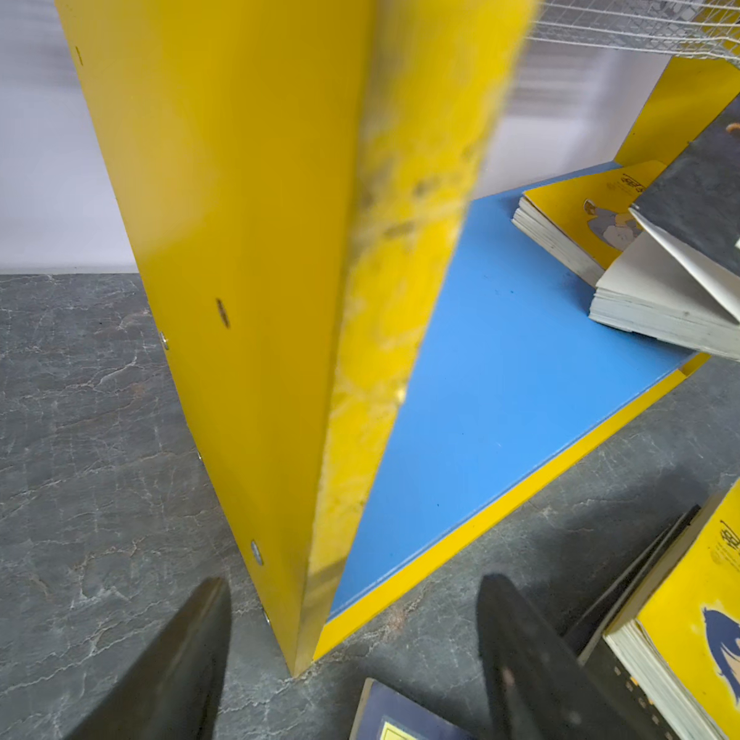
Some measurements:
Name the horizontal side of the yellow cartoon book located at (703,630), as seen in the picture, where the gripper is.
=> left
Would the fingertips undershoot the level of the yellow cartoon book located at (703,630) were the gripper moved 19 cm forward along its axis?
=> nope
